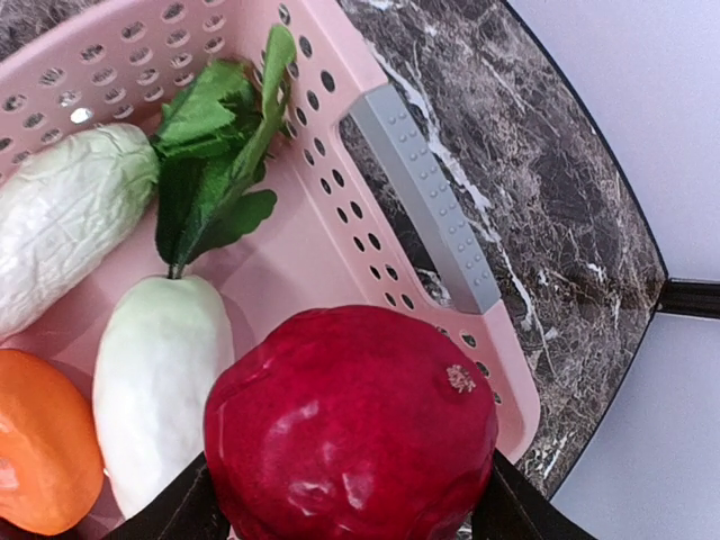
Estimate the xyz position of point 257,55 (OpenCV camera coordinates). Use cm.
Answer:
(-3.7, -8.6, 13.4)

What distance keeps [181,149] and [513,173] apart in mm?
197

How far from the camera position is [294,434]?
60 millimetres

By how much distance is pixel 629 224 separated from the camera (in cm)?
28.3

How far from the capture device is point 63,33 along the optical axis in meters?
0.074

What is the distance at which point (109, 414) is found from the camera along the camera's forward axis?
0.114m

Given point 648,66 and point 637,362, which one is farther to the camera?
point 637,362

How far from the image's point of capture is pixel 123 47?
9.6 centimetres

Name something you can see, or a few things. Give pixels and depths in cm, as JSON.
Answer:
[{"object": "red apple", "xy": [354, 416], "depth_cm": 6.1}]

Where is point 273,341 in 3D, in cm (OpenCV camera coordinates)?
(-1.5, 1.4, 7.4)

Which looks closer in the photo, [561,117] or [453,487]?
[453,487]

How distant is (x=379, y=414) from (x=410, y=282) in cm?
9.4

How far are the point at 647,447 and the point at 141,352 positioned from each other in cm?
42.7

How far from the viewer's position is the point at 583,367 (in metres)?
0.263

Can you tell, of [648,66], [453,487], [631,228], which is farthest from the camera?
[631,228]

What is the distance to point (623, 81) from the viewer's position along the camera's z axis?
9.37 inches

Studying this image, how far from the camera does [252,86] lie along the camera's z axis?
0.142 m

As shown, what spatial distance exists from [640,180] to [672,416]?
240 millimetres
